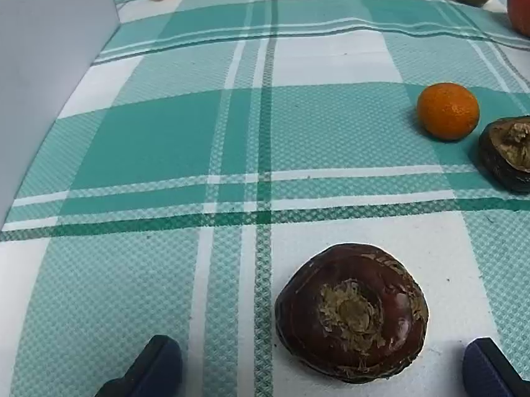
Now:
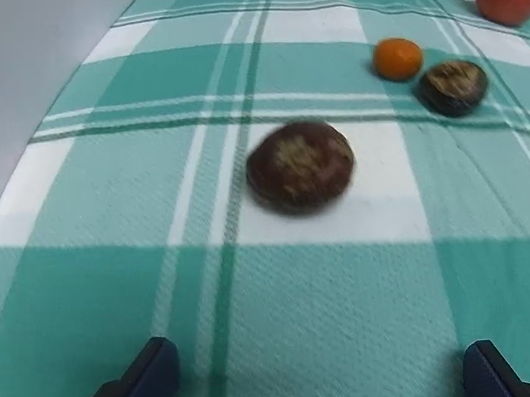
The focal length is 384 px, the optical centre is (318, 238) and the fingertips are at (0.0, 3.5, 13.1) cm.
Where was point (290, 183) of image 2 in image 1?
[345, 363]
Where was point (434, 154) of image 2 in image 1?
[507, 258]
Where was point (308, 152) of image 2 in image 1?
[367, 312]
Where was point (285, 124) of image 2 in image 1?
[328, 253]
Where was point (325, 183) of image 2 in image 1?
[392, 361]
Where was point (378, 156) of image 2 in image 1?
[443, 270]
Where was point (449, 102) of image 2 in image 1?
[520, 177]
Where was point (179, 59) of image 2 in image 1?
[171, 114]
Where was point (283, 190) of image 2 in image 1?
[334, 369]
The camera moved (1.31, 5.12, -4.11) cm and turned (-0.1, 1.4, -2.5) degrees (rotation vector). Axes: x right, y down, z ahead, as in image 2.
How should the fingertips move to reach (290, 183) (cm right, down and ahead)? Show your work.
In image 1: (345, 363)
Lens distortion: small
With the camera's turn undone = (345, 363) rotated by (0.1, -1.4, 2.5) degrees = (330, 363)
Parallax in y = 363 − 183 = 180 px
Pixels from centre = 363 − 238 = 125 px
Depth = (focal length × move down − pixels from centre × move ahead) / parallax = (384 × 5.12 − 125 × (-4.11)) / 180 = (1966.08 − (-513.75)) / 180 = 2479.83 / 180 = 13.8 cm
Right of the camera = (x − centre x) × depth / focal length = (290 − 318) × 13.8 / 384 = -1.0 cm
Down from the camera = (y − centre y) × depth / focal length = (183 − 238) × 13.8 / 384 = -2.0 cm
From the fingertips = (right, down, depth) − fingertips = (-1.0, -2.0, 13.8) − (0.0, 3.5, 13.1) = (-1.0, -5.5, 0.7) cm
Would closing now pinch that exact spot? no
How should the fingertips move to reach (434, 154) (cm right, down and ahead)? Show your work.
In image 1: (507, 258)
Lens distortion: large, but it has little effect on this depth
With the camera's turn undone = (507, 258) rotated by (0.1, -1.4, 2.5) degrees = (494, 265)
Parallax in y = 265 − 154 = 111 px
Pixels from centre = 265 − 238 = 27 px
Depth = (focal length × move down − pixels from centre × move ahead) / parallax = (384 × 5.12 − 27 × (-4.11)) / 111 = (1966.08 − (-110.97)) / 111 = 2077.05 / 111 = 18.7 cm
Right of the camera ≈ 5.9 cm
Down from the camera ≈ -4.3 cm
From the fingertips = (right, down, depth) − fingertips = (5.9, -4.3, 18.7) − (0.0, 3.5, 13.1) = (5.9, -7.8, 5.6) cm
Would closing now pinch that exact spot? no
